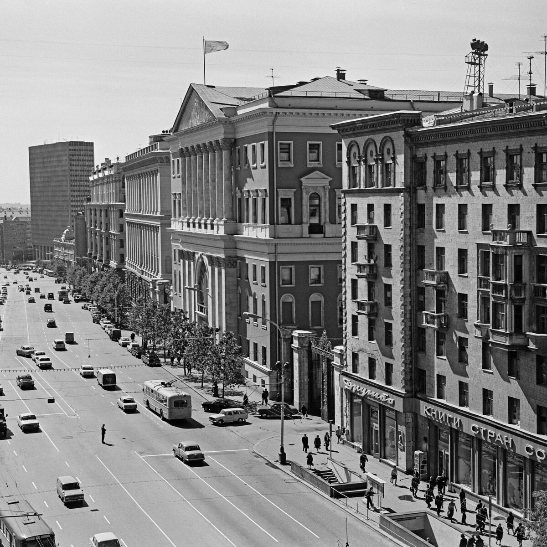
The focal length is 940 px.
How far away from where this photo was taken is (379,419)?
72562 millimetres

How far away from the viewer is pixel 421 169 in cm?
6769

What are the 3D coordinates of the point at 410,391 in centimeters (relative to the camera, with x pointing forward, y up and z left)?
(6875, -862, -999)

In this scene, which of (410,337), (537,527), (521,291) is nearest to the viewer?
(537,527)

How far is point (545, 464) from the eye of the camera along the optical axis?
177 feet

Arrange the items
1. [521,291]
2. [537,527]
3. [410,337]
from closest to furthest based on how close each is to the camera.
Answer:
1. [537,527]
2. [521,291]
3. [410,337]

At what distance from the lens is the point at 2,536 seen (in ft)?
176

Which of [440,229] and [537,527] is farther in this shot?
[440,229]

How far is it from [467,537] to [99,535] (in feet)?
68.1

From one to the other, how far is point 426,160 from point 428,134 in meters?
2.00

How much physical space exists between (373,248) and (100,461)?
1067 inches

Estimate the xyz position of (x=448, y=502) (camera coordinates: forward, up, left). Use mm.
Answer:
(61375, -14965, -11421)

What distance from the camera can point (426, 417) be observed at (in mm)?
66750

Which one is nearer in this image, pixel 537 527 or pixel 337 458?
pixel 537 527

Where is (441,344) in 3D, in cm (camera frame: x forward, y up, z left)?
(6550, -497, -1171)

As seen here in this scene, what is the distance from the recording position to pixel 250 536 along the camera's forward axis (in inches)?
2163

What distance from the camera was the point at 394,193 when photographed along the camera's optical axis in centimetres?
6988

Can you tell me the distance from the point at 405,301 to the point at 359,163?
13125mm

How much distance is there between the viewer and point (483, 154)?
2349 inches

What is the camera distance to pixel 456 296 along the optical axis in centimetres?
6334

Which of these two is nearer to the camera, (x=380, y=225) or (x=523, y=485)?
(x=523, y=485)

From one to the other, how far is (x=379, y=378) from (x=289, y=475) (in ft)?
33.8

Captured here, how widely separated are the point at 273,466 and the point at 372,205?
21.6 metres
